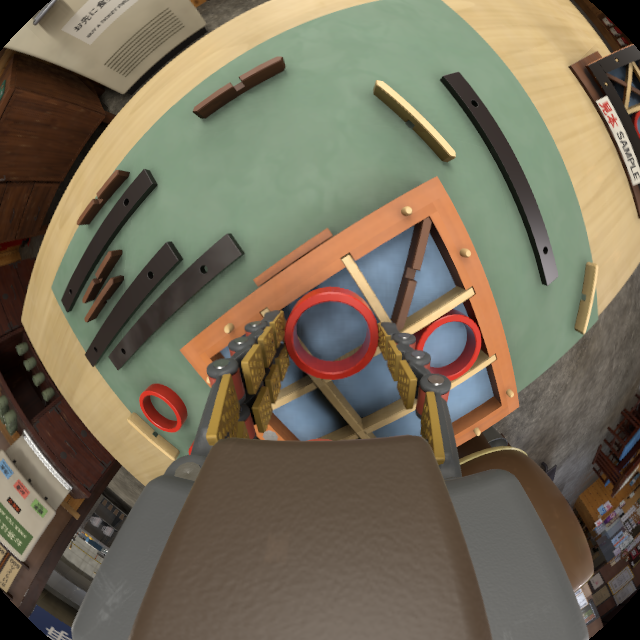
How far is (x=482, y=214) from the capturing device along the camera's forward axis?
7.62 inches

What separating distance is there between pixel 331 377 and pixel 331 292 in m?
0.066

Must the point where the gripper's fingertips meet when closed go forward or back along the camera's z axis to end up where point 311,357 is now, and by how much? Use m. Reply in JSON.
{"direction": "forward", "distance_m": 0.035}

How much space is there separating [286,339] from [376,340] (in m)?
0.065

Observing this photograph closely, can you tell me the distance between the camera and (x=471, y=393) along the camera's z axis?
0.802ft

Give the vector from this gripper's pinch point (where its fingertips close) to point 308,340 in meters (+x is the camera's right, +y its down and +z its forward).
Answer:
(-0.019, 0.000, 0.062)

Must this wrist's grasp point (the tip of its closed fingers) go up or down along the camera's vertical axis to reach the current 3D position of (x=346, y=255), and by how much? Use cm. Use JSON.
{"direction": "up", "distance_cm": 6.7}

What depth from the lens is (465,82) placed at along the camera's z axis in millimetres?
138

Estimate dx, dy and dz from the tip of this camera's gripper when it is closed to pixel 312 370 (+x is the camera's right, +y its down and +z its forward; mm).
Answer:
(-14, 20, 21)

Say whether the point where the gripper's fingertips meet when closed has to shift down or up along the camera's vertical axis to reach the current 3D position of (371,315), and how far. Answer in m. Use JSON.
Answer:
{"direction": "up", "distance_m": 0.021}

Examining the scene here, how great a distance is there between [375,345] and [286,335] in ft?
0.213

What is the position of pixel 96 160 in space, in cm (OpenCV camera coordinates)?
(-29.5, -21.1, 18.9)

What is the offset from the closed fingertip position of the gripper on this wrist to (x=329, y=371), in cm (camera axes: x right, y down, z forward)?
(-0.1, 2.1, 2.3)

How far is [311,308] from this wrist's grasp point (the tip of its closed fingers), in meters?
0.061

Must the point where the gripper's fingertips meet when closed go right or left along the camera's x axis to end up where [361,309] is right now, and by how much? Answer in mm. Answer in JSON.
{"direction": "right", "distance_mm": 21}

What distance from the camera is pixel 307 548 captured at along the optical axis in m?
0.017

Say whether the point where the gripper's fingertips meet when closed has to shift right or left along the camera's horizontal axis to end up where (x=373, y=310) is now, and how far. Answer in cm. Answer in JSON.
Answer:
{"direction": "right", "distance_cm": 3.5}

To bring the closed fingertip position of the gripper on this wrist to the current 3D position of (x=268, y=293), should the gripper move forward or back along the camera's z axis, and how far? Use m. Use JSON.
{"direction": "forward", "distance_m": 0.028}

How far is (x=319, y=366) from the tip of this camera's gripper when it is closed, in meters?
0.034

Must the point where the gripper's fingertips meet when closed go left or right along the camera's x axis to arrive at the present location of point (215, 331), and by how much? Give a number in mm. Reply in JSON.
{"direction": "left", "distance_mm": 100}
